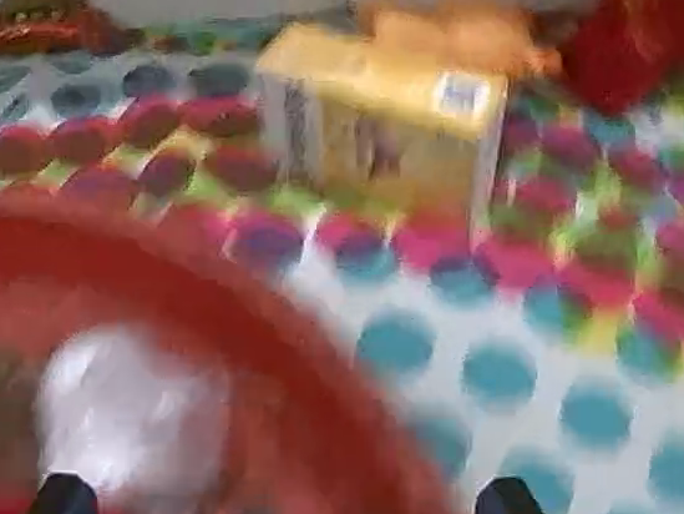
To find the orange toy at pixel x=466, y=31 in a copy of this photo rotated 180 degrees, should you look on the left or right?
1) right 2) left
2) left

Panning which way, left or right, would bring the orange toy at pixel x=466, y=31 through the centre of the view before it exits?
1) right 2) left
1) right

